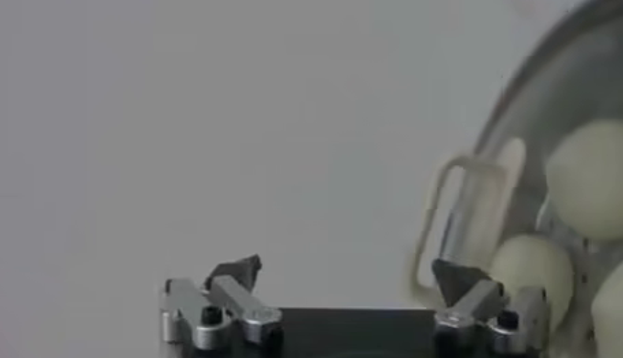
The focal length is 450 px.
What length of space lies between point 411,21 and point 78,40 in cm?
42.7

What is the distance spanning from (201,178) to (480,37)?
15.67 inches

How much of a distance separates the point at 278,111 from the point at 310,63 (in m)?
0.076

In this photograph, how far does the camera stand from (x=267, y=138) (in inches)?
22.59

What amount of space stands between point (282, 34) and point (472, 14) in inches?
9.75

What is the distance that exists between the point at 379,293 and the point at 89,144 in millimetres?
402

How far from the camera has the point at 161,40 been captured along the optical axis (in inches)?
22.70

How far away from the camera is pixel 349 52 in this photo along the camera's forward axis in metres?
0.583

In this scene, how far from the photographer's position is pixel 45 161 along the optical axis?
56.5cm

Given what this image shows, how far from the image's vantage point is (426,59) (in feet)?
1.890

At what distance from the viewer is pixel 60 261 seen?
1.828ft

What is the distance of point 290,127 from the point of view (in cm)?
57.6

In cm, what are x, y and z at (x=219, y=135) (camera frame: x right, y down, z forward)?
(-11.6, -5.5, 57.2)

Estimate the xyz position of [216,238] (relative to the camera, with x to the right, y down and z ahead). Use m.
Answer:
(-0.116, 0.072, 0.563)

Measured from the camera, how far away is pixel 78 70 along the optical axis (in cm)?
57.2

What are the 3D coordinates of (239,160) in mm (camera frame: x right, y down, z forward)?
(-90, -24, 571)

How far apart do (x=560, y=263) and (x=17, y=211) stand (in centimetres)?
59.0

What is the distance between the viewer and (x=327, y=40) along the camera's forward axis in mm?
583
